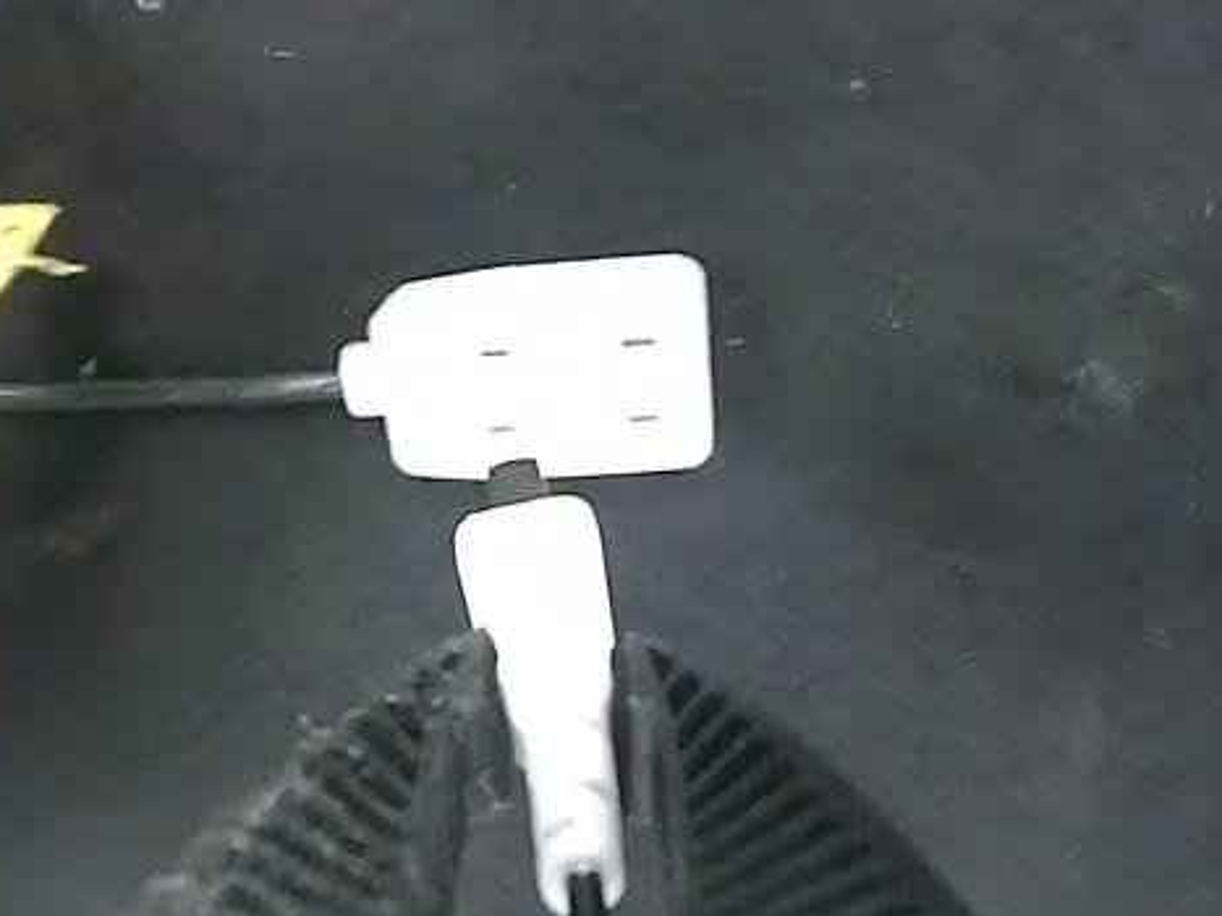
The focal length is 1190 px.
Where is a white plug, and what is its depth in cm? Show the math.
Pixel: (540, 571)
Edge pixels: (521, 504), (582, 873)
Size in the image = sqrt((582 - 521)^2 + (873 - 504)^2) = 374 px
True size ≈ 4.1 cm
Distance from the camera = focal length * true size / size in the image = 1190 * 4.1 / 374 = 13.0 cm
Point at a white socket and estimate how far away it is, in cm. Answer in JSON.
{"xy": [542, 367], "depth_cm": 17.5}
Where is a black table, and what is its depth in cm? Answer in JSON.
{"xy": [1113, 289], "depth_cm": 18.5}
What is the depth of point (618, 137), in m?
0.178
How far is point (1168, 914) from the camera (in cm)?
23.9
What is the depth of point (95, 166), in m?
0.182
